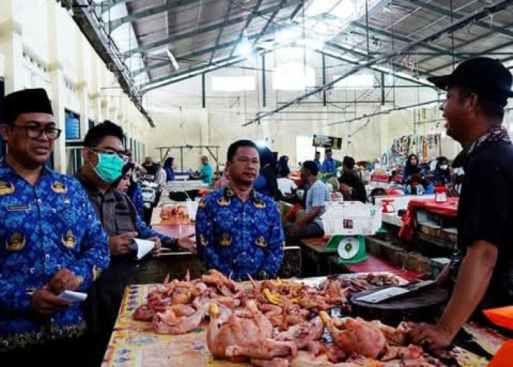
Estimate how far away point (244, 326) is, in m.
1.99
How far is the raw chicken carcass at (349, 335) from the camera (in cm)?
191.8
